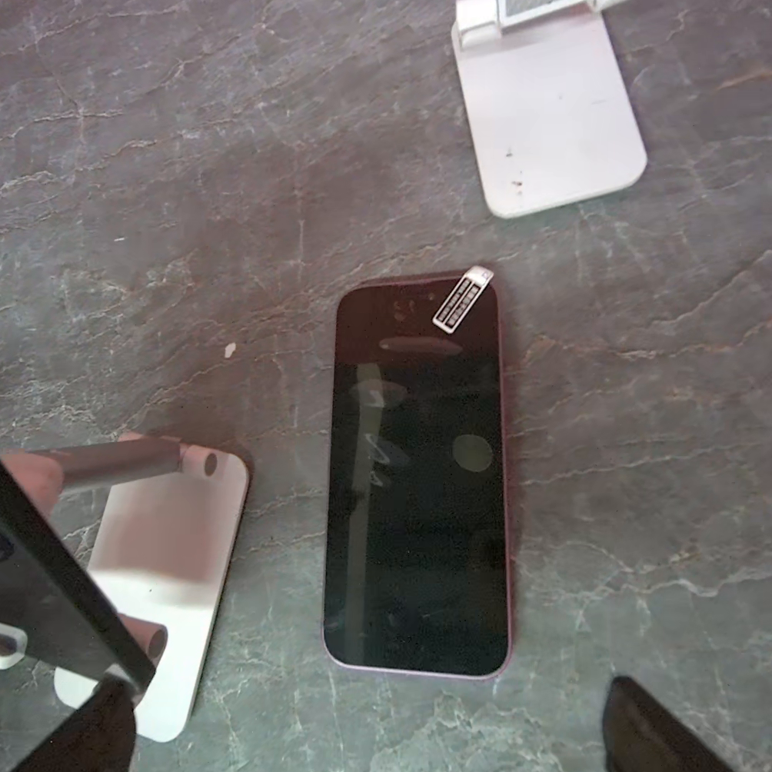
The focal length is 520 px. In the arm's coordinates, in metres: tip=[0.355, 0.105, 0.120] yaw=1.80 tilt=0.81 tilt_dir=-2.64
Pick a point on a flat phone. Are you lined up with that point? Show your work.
Flat phone: at (417, 480)
Going straight down, the gripper lands at: (436, 658)
Offset right in the image ≈ -0.004 m
Offset up in the image ≈ 0.061 m
Image right, in the arm's axes = (cos(yaw), sin(yaw)) = (cos(1.80), sin(1.80)) = (-0.227, 0.974)
Image up, in the arm's axes = (-sin(yaw), cos(yaw)) = (-0.974, -0.227)
Move = offset right × image right + offset up × image up = -0.004 × (-0.227, 0.974) + 0.061 × (-0.974, -0.227) = (-0.059, -0.018) m
New position = tip + move = (0.355, 0.105) + (-0.059, -0.018) = (0.296, 0.087) m
Distance to move = √((-0.059)² + (-0.018)²) = 0.062 m
Lined up (within 0.02 m)? 0.062 ≥ 0.02, so no
